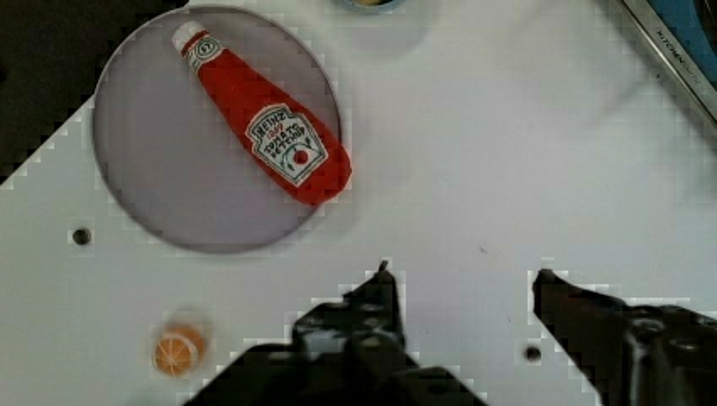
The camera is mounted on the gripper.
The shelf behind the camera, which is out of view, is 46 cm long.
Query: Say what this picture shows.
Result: A red ketchup bottle-shaped item lies on a round grey plate on a white table, with a small orange object nearby and dark gripper fingers at the bottom.
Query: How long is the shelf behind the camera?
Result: 46 cm
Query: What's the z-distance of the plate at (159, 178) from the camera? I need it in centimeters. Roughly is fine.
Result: 50
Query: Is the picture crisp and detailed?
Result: No, it is rather soft, with blocky compression marks around the edges of things.
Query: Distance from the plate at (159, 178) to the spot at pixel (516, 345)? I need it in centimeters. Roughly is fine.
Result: 38
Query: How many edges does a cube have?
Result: 12 edges
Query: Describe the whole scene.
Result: The camera looks down at a white surface where a round grey plate holds a red item with a Heinz tomato ketchup label. A small orange object sits below the plate, and black gripper fingers reach in from the bottom edge. A dark area fills the top left corner, and part of a blue and silver object shows at the top right.
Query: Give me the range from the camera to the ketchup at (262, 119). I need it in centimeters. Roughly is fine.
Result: 45
